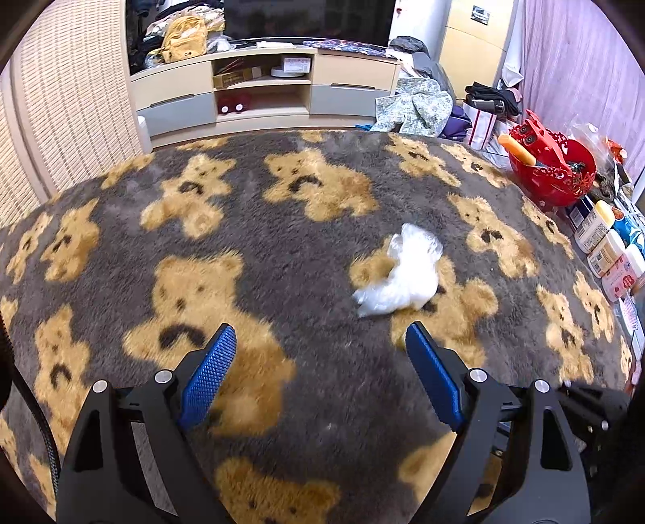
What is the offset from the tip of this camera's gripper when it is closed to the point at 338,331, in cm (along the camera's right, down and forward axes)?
(1.0, 1.1, 2.3)

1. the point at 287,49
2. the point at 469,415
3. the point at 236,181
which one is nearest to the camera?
the point at 469,415

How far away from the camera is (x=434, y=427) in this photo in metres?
0.12

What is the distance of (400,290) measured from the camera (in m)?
0.15

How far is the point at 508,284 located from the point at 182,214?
31.6 centimetres

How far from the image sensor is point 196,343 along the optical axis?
0.450 ft

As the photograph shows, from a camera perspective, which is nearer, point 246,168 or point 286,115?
point 246,168

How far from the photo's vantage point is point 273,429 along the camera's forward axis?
113 mm

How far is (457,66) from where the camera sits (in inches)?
43.81

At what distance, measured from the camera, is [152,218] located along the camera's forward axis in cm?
19.8

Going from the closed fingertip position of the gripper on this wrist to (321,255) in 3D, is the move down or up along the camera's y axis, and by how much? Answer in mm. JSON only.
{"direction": "up", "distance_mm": 38}

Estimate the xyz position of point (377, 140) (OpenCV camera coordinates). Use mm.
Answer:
(79, -175, 329)

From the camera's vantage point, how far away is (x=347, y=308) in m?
0.16

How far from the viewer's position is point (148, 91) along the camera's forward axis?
31.42 inches

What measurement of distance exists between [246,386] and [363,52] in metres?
1.44

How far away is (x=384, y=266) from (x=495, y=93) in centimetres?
171.4

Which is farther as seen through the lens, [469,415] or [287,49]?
[287,49]

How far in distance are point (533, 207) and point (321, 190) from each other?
35.4cm

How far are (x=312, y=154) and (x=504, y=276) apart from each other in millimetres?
253

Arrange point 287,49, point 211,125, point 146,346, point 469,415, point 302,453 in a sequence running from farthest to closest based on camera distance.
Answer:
point 211,125 → point 287,49 → point 146,346 → point 302,453 → point 469,415

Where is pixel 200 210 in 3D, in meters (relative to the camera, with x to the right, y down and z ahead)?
(-0.114, -0.046, 0.209)

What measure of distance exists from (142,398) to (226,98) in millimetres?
1440

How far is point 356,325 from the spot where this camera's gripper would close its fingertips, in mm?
36

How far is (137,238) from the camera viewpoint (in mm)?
182

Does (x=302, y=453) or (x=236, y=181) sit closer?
(x=302, y=453)

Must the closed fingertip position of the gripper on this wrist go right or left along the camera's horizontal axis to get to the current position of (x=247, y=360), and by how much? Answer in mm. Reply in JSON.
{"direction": "left", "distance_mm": 45}

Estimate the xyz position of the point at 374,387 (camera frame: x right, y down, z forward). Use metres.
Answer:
(0.031, 0.077, 0.133)
